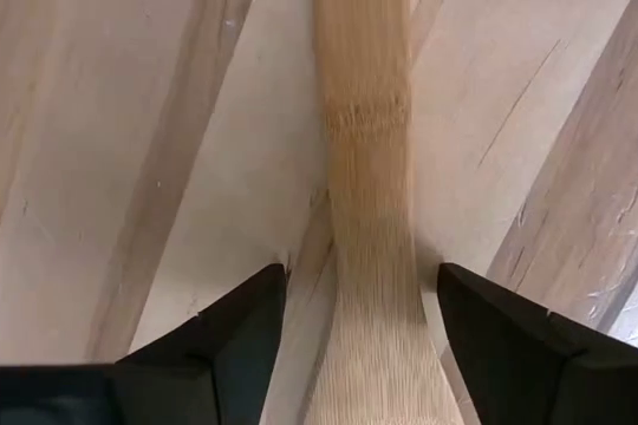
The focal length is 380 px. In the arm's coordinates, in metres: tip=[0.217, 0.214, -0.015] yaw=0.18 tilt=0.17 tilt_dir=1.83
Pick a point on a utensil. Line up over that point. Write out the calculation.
Utensil: pixel (372, 272)
Where the gripper would land: (364, 278)
Error right in the picture ~ 0.002 m
Error up in the picture ~ 0.004 m
Picture right, in the arm's axes = (cos(yaw), sin(yaw)) = (cos(0.18), sin(0.18)) = (0.984, 0.179)
Picture up, in the arm's axes = (-sin(yaw), cos(yaw)) = (-0.179, 0.984)
Move = error right * picture right + error up * picture up = 0.002 * (0.984, 0.179) + 0.004 * (-0.179, 0.984) = (0.001, 0.004) m
New position = tip + move = (0.217, 0.214) + (0.001, 0.004) = (0.218, 0.218) m
Length of the move = sqrt(0.001**2 + 0.004**2) = 0.004 m
Lined up before moving (within 0.02 m)? 0.004 < 0.02, so yes
